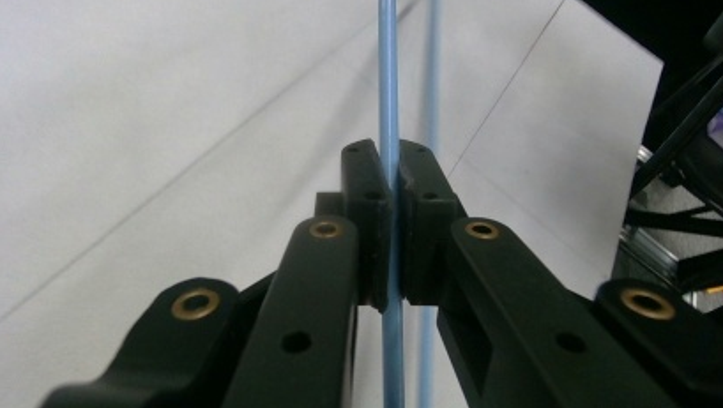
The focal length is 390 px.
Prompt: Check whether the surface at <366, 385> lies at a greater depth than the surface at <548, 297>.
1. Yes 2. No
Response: 1

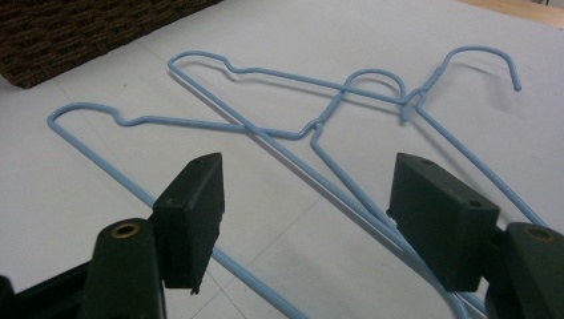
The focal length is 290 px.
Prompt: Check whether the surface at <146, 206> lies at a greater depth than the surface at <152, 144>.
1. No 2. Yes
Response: 1

